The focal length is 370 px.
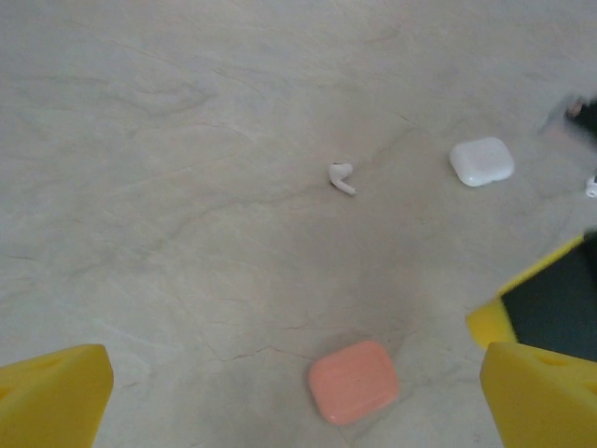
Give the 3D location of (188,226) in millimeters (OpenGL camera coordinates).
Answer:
(-83, -1, -292)

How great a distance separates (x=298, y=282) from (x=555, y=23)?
498 mm

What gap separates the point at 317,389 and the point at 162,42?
1.140 feet

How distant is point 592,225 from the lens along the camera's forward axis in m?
0.356

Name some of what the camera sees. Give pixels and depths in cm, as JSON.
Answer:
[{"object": "closed white case", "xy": [482, 161], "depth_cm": 34.2}, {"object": "white earbud", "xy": [337, 173], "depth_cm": 32.1}]

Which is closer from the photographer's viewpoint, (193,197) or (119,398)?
(119,398)

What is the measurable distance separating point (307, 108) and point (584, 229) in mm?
294

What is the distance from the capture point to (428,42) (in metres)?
0.424

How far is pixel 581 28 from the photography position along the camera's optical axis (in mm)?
482

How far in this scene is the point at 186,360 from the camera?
0.254 m

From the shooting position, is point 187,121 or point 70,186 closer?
point 70,186

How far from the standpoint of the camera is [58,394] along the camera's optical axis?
75mm

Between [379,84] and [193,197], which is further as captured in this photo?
[379,84]

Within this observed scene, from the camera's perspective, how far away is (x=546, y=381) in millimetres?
69

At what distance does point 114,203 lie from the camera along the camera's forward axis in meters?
0.290

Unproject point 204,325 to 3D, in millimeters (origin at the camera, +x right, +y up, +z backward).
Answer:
(-64, -72, -265)

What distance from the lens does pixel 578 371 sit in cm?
7.1

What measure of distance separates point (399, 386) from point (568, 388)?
225 millimetres
